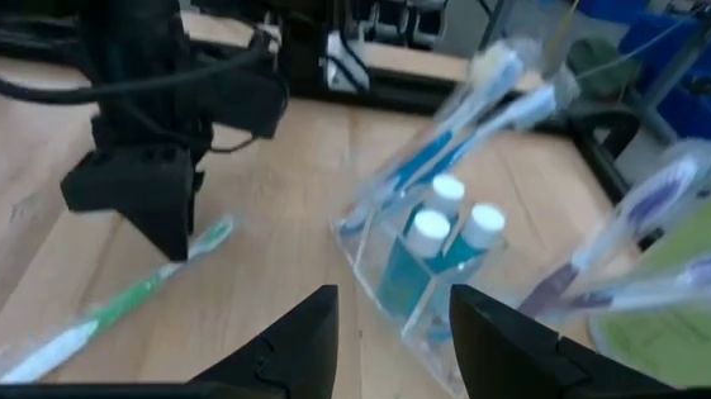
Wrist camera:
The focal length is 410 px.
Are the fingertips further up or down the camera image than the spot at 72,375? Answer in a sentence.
The fingertips are further up in the camera image.
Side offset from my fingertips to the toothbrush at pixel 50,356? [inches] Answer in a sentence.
It's 7.6 in left.
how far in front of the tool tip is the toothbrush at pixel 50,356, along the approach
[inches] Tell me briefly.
Close to 4.1 in.
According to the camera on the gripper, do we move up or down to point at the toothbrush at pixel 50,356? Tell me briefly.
In the picture, down.
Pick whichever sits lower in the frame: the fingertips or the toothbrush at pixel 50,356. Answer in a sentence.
In the frame, the toothbrush at pixel 50,356 appears lower than the fingertips.
